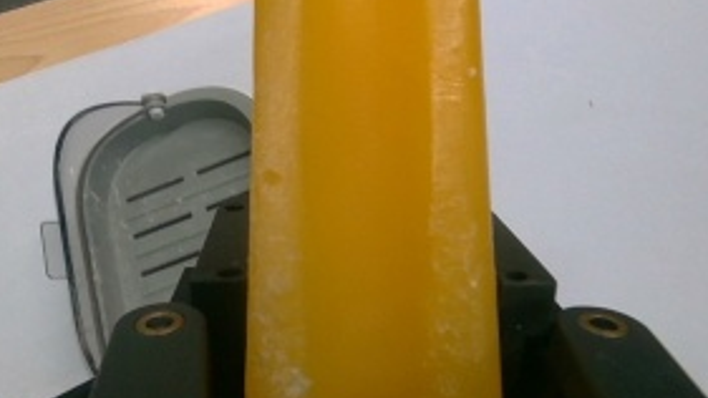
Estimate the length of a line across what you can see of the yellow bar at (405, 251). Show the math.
Real size: about 3.3 cm
Edges: (253, 251), (490, 251)
Apparent size = 490 - 253 = 237 px
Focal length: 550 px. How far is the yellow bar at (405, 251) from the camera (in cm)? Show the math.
Distance from the camera = focal length * real size / apparent size = 550 * 3.3 / 237 = 7.7 cm
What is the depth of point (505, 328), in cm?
8.3
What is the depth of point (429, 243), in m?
0.075
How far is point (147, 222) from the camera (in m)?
0.217
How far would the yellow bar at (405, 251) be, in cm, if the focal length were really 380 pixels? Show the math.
Distance from the camera = focal length * real size / apparent size = 380 * 3.3 / 237 = 5.3 cm
